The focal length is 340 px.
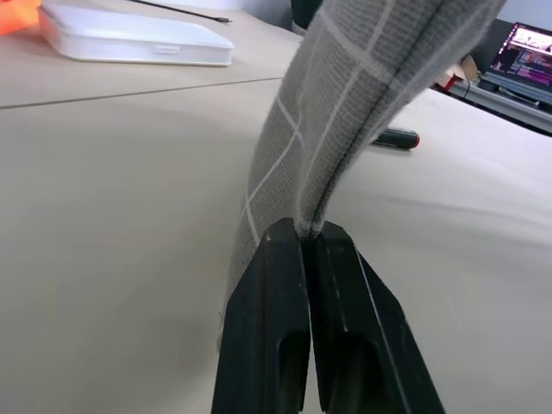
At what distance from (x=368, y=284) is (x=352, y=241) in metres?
0.01

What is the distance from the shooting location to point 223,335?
2.39 inches

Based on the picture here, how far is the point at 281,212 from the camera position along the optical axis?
4.27 inches

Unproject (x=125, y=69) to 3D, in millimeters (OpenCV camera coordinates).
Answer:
(-136, -129, 313)

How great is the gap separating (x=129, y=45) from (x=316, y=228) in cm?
31.0

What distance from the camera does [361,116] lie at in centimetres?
6.7

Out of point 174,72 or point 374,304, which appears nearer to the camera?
point 374,304

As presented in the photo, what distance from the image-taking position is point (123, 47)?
0.31 meters

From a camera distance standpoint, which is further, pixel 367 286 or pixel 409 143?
pixel 409 143

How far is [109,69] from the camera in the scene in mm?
301

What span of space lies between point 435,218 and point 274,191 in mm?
170

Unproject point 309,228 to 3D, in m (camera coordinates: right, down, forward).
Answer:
(0.008, 0.004, 0.077)

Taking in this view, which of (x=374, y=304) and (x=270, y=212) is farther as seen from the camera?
(x=270, y=212)

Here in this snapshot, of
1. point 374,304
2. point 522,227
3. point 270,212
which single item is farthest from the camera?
point 522,227

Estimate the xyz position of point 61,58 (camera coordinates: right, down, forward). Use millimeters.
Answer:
(-181, -130, 290)

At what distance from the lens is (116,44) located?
0.30 m

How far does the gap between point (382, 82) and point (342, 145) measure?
0.046 feet

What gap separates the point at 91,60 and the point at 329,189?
0.31m

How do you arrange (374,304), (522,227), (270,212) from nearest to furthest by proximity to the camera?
(374,304)
(270,212)
(522,227)

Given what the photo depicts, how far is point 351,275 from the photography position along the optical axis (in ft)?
0.22

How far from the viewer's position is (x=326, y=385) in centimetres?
6.5

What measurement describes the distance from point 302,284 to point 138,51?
32.9 centimetres

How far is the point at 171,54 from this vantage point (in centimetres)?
34.3
